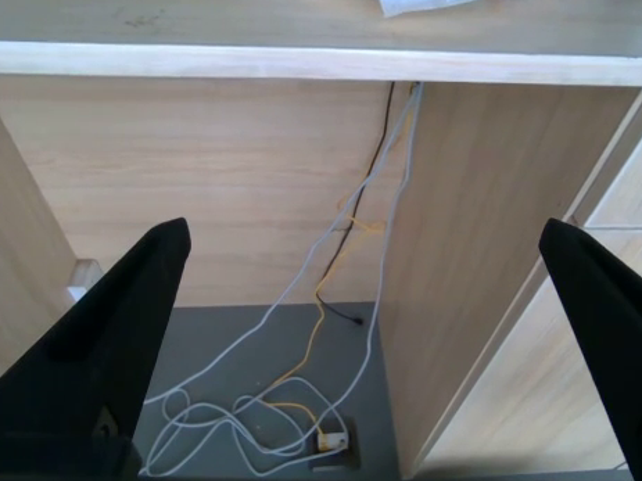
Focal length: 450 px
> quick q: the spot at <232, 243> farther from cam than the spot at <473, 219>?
Yes.
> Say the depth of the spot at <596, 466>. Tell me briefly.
About 0.901 m from the camera.
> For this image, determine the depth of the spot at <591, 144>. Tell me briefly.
0.363 m from the camera.
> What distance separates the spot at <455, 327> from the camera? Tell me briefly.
Close to 0.670 m.
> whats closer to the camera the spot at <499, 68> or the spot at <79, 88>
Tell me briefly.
The spot at <499, 68>, by the look of it.
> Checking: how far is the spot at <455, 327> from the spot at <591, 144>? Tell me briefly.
Approximately 0.369 m.
